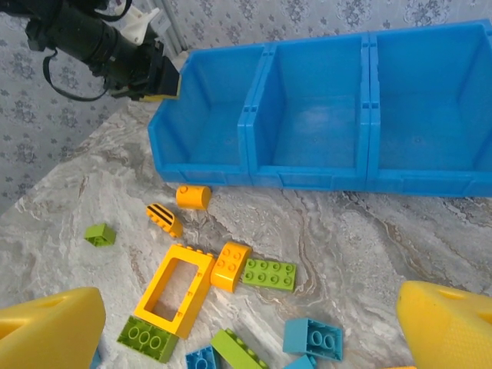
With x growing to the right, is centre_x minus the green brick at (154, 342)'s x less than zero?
no
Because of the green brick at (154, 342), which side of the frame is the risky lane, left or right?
left
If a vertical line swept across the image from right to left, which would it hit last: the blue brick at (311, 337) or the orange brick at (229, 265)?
the orange brick
